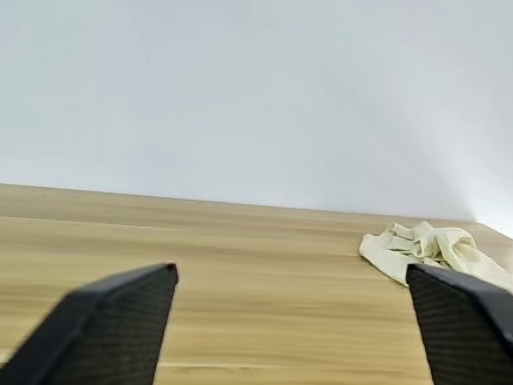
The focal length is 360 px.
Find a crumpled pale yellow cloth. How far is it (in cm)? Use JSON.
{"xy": [434, 251], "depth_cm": 54.2}
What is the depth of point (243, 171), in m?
0.69
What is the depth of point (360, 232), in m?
0.65
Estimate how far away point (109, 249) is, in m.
0.47
